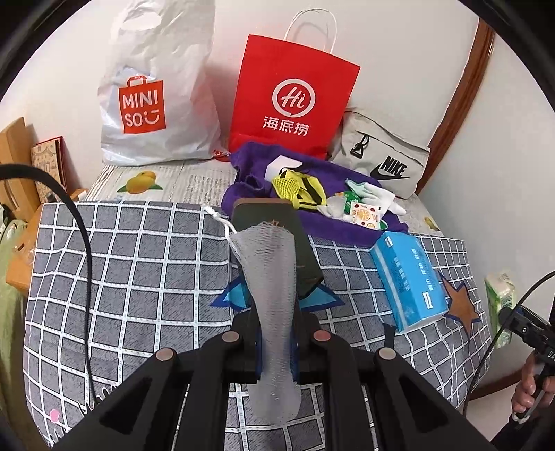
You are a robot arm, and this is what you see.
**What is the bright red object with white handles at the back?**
A paper shopping bag

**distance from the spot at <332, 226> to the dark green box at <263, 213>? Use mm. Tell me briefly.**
About 125 millimetres, straight-line.

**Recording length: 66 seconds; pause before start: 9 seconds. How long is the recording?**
The recording is 66 seconds long.

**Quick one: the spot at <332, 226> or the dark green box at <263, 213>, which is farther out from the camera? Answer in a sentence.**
The more distant is the spot at <332, 226>.

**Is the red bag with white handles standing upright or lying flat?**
Standing upright

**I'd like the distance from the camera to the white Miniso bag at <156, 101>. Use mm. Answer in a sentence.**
The camera is 239 millimetres from the white Miniso bag at <156, 101>.

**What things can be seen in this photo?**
Shopping bags, a purple bin with items in it, a blue box, a dark green box, a checked cloth, a robot gripper

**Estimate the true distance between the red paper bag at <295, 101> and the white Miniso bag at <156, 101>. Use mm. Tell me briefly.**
About 258 millimetres apart.

